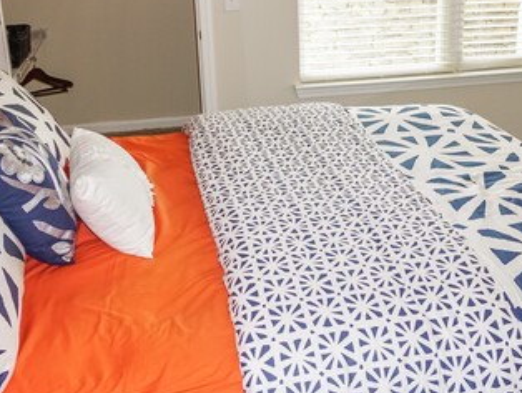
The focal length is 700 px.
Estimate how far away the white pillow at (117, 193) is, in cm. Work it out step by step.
Opposite edges: (74, 129), (151, 258)
Actual size: about 38.8 cm
Size in pixels = sqrt((151 - 74)^2 + (258 - 129)^2) = 150 px
Distance from the camera = focal length * actual size / size in pixels = 700 * 38.8 / 150 = 181.1 cm
